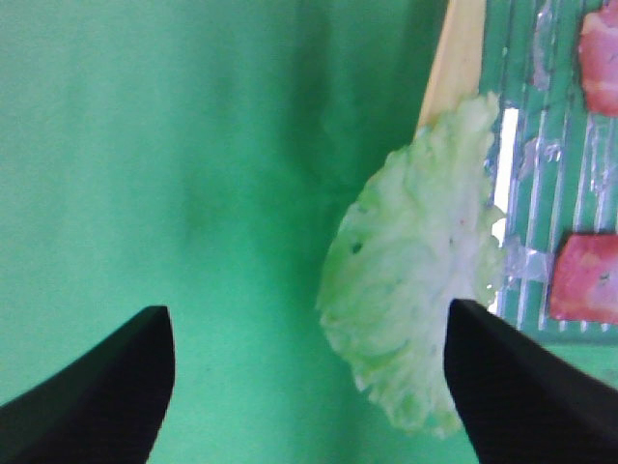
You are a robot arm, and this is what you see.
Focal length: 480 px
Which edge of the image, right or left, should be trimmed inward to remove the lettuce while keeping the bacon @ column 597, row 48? left
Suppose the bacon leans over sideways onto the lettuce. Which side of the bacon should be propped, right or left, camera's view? left
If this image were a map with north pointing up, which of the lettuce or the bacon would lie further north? the bacon
